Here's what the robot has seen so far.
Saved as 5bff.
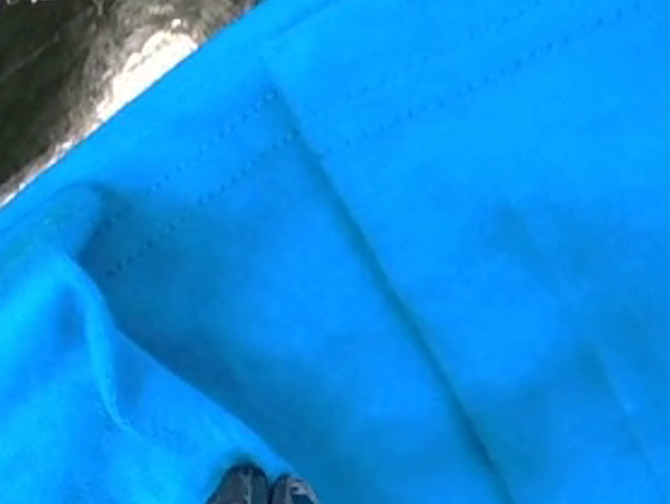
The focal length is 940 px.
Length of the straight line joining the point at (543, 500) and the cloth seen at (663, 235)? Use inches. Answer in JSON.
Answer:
{"answer_in": 1.8}
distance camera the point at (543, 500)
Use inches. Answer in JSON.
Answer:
{"answer_in": 6.1}
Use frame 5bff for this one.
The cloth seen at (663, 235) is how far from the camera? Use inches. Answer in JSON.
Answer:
{"answer_in": 5.9}
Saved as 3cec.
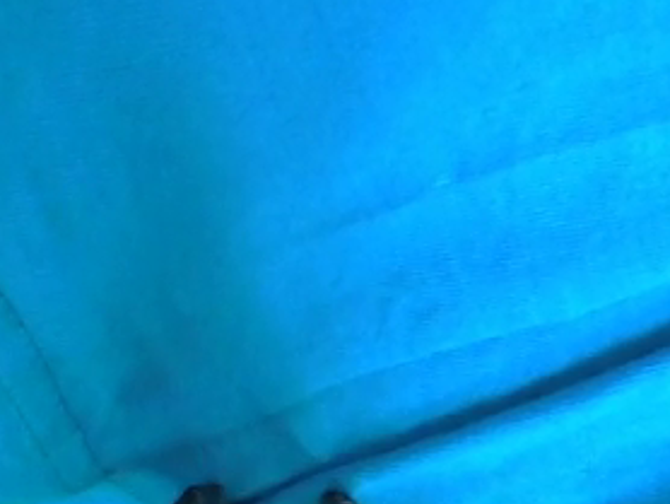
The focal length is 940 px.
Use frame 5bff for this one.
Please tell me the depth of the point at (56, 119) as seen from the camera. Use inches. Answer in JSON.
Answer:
{"answer_in": 6.3}
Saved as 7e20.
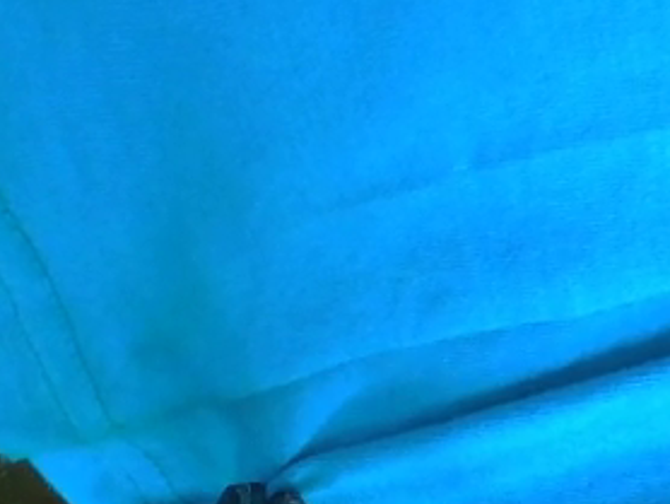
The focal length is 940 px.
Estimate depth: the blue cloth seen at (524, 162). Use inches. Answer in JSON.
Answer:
{"answer_in": 4.6}
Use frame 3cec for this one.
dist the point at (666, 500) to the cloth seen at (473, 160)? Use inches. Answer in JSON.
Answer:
{"answer_in": 2.4}
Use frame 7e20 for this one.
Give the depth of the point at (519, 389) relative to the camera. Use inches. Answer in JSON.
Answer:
{"answer_in": 5.3}
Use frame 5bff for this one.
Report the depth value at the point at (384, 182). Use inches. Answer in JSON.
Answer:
{"answer_in": 6.0}
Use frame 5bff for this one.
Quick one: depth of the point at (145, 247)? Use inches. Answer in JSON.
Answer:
{"answer_in": 6.2}
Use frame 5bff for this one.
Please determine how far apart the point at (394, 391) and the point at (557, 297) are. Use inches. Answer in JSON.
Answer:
{"answer_in": 1.2}
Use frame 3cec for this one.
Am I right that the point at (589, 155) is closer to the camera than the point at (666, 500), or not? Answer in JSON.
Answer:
{"answer": true}
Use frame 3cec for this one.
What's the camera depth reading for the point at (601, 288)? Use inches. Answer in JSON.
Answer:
{"answer_in": 4.5}
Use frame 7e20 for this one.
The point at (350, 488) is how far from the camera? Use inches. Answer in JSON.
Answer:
{"answer_in": 5.7}
